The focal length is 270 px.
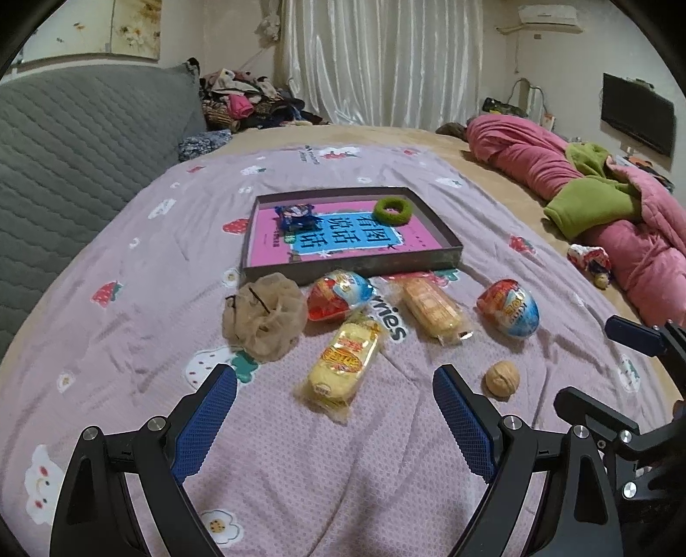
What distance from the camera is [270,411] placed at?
195 millimetres

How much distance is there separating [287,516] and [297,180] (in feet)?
1.990

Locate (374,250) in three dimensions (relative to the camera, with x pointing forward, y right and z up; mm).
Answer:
(392, 46, 41)

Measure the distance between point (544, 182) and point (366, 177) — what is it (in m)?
0.570

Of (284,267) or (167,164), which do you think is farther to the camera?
(167,164)

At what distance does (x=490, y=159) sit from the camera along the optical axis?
2.815 ft

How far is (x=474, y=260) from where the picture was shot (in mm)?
370

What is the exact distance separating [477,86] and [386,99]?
124.5 cm

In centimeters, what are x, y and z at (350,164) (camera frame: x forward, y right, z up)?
(69.3, 2.1, 31.5)

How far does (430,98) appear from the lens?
7.631 ft

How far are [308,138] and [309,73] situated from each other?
4.981 feet

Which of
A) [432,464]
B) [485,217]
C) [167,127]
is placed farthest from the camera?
[167,127]

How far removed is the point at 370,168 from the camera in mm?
664

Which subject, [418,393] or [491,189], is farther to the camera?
[491,189]

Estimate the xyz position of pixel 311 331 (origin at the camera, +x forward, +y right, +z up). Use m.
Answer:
(0.269, -0.032, -0.055)

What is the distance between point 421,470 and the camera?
15.4 centimetres

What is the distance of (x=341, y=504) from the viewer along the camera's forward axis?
0.136m

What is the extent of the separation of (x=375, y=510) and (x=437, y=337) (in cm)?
16.7

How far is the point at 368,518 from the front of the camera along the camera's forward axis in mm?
127

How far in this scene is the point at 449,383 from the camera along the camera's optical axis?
0.097 meters

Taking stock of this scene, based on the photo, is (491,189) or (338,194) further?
(491,189)

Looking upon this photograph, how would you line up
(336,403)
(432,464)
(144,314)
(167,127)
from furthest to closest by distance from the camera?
(167,127)
(144,314)
(336,403)
(432,464)
